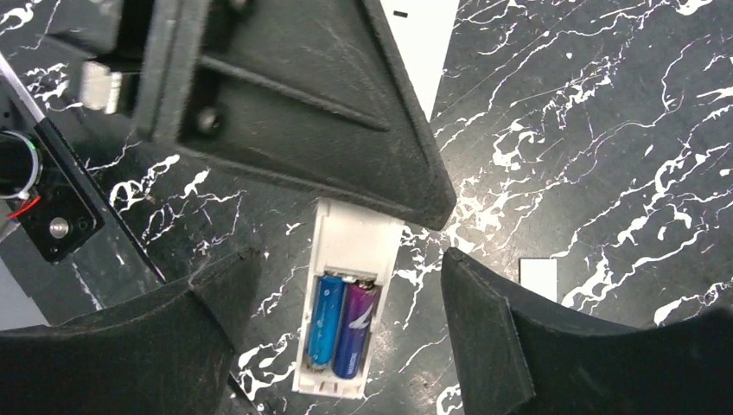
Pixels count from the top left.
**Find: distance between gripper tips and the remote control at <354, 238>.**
Estimated at 27 mm.

